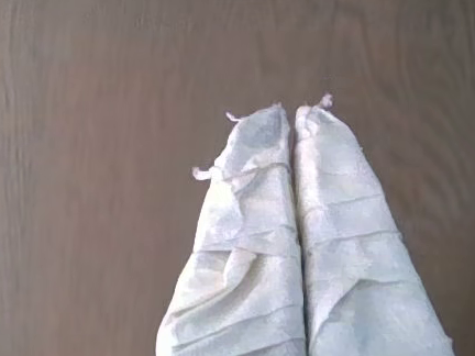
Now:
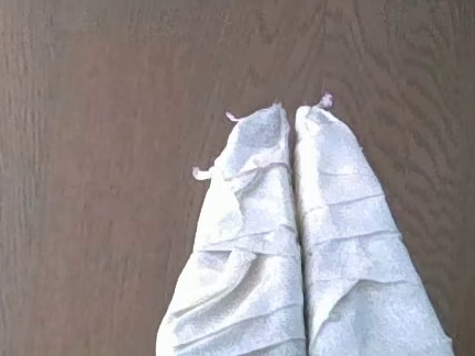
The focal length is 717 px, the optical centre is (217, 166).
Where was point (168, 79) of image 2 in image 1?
[161, 113]
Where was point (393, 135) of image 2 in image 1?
[402, 175]
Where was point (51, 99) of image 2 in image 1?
[35, 134]
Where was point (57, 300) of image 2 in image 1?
[48, 349]
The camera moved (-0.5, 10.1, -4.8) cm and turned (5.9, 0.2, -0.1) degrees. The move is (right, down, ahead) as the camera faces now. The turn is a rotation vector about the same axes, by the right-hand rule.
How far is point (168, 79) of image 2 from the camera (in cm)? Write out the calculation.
In image 1: (161, 113)
Lens distortion: small
Without the rotation = (161, 113) rotated by (-5.9, -0.2, 0.1) degrees = (159, 187)
Disparity in y = 187 - 79 = 108 px
Pixels from centre = 187 - 166 = 21 px
Depth = (focal length × move down - pixels from centre × move ahead) / disparity = (717 × 10.1 - 21 × (-4.8)) / 108 = (7241.7 - (-100.8)) / 108 = 7342.5 / 108 = 68.0 cm
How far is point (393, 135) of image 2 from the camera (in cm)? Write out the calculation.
In image 1: (402, 175)
Lens distortion: small
Without the rotation = (402, 175) rotated by (-5.9, -0.2, 0.1) degrees = (400, 249)
Disparity in y = 249 - 135 = 114 px
Pixels from centre = 249 - 166 = 83 px
Depth = (focal length × move down - pixels from centre × move ahead) / disparity = (717 × 10.1 - 83 × (-4.8)) / 114 = (7241.7 - (-398.4)) / 114 = 7640.1 / 114 = 67.0 cm
